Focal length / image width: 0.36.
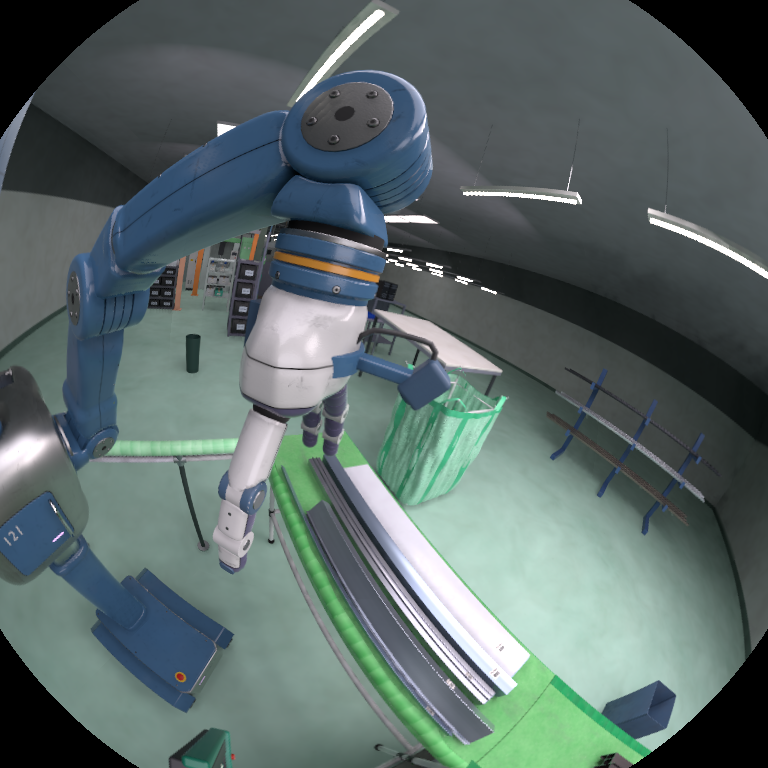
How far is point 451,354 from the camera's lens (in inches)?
123.34

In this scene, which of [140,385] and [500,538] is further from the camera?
[140,385]

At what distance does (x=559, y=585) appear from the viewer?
1532mm

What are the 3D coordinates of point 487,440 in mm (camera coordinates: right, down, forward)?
(1460, 797, 3633)

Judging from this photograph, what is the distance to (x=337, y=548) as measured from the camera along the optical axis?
729 millimetres

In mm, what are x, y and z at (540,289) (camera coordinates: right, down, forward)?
(5683, -3432, 8453)

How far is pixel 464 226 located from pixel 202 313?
704.0 centimetres

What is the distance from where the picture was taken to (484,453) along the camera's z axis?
10.768 ft

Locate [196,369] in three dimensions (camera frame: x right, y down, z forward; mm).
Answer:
(-2363, -183, 2901)

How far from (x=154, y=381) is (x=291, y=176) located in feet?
11.50

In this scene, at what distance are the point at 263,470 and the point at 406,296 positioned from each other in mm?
15241

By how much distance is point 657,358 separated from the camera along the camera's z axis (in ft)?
17.03

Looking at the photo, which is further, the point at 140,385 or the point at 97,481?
the point at 140,385

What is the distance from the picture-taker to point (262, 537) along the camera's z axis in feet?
4.80

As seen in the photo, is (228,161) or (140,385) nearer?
(228,161)

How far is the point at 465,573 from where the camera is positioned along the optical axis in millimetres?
1607

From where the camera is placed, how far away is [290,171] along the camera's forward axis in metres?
0.10

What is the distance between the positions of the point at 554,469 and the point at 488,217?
17.241ft

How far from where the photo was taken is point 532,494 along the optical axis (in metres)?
2.69

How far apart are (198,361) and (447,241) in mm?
9857

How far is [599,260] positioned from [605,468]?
422.8 centimetres

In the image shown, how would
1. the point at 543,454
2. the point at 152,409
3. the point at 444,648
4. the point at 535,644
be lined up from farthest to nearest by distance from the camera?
the point at 543,454 > the point at 152,409 > the point at 535,644 > the point at 444,648

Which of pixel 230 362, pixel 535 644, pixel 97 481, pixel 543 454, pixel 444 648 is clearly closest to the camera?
pixel 444 648
